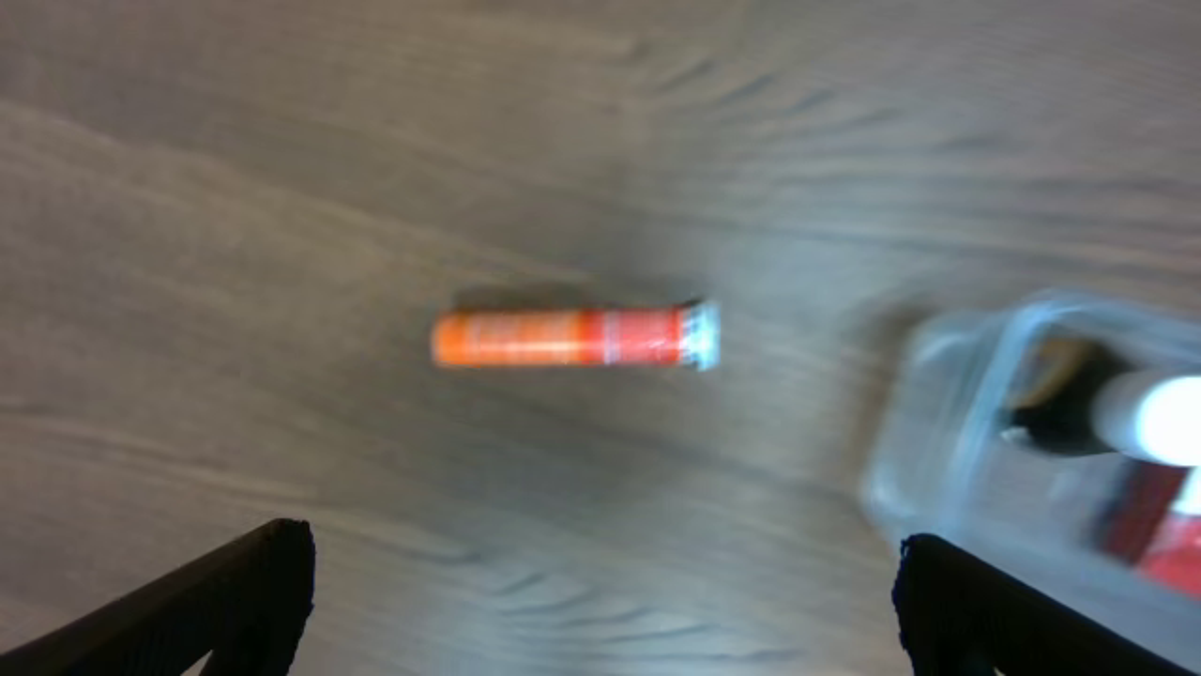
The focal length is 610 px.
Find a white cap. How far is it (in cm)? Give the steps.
Position in the image: (1149, 402)
Edge pixels: (1146, 372), (1146, 459)
Size in the image = 459 - 372 = 87 px
True size ≈ 2.9 cm
Distance = focal length * true size / size in the image = 610 * 2.9 / 87 = 20.3 cm
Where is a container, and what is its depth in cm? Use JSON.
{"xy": [961, 485], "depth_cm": 31.1}
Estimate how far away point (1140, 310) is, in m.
0.297
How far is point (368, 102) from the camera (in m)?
0.324
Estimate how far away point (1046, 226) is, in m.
0.298
